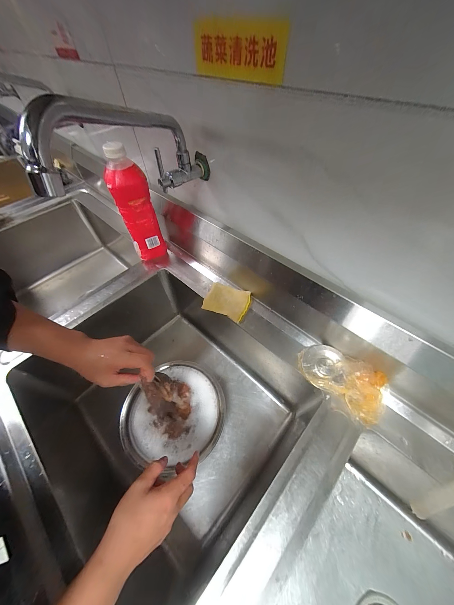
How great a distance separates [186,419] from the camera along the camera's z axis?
0.54m

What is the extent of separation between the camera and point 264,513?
301 mm

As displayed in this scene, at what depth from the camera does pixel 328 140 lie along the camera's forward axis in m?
0.27

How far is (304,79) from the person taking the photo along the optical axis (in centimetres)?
22.8

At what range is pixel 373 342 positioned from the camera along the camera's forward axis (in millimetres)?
343

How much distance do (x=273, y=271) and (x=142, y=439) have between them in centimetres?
50.2

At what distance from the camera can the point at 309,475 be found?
0.33 metres

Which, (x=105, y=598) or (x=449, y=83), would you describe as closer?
(x=105, y=598)

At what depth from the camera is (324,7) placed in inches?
5.03

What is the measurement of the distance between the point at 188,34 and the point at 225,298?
1.398ft

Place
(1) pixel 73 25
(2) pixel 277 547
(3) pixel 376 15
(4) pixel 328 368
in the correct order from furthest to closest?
1. (1) pixel 73 25
2. (4) pixel 328 368
3. (2) pixel 277 547
4. (3) pixel 376 15

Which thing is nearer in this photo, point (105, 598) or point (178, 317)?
point (105, 598)

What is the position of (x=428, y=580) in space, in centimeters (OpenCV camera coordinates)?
(39.3, 54.4, 41.3)

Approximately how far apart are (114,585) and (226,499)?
31.8 cm

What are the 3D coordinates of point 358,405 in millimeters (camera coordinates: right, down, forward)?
(235, 185, 378)

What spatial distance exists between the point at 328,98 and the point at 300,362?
38.7cm

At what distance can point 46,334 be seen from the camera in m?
0.34

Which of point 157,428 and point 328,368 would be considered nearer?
point 328,368

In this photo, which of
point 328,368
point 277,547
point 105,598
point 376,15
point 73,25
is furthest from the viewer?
point 73,25

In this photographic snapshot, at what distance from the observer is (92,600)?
0.22 m

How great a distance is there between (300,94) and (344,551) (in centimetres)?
80.3

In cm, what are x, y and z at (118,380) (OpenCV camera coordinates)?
(-17.7, 12.8, 34.7)

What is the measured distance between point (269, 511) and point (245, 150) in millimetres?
562
